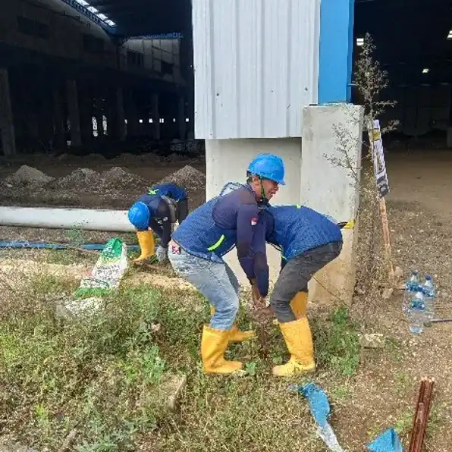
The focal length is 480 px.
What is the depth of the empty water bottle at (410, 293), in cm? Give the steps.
Endpoints: (413, 271), (406, 312)
Actual span ≈ 36.0 cm
Span in pixels = sqrt((413 - 406)^2 + (312 - 271)^2) = 42 px
Distance from the camera = focal length * actual span / span in pixels = 480 * 36.0 / 42 = 411.4 cm
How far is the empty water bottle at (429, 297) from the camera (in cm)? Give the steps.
Endpoints: (427, 275), (432, 319)
Actual span ≈ 37.5 cm
Span in pixels = sqrt((432 - 427)^2 + (319 - 275)^2) = 44 px
Distance from the camera = focal length * actual span / span in pixels = 480 * 37.5 / 44 = 409.1 cm
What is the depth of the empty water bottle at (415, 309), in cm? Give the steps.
Endpoints: (417, 291), (416, 333)
Actual span ≈ 34.1 cm
Span in pixels = sqrt((417 - 416)^2 + (333 - 291)^2) = 42 px
Distance from the camera = focal length * actual span / span in pixels = 480 * 34.1 / 42 = 389.7 cm
